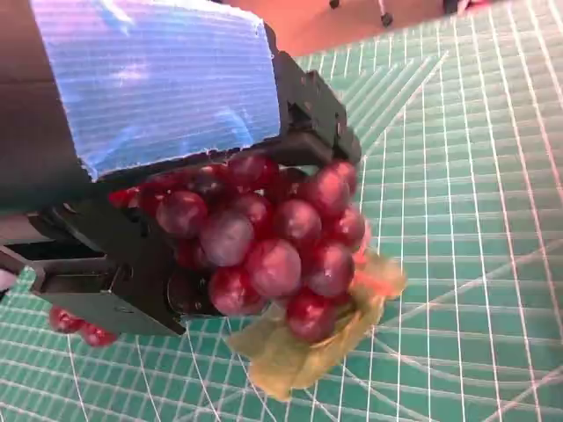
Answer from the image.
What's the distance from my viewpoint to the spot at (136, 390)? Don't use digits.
fifteen centimetres
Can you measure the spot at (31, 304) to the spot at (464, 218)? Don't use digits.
twenty-five centimetres
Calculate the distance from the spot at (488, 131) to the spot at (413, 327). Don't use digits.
ten centimetres
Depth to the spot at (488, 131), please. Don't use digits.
sixteen centimetres
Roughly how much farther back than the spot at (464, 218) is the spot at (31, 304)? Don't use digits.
eight centimetres
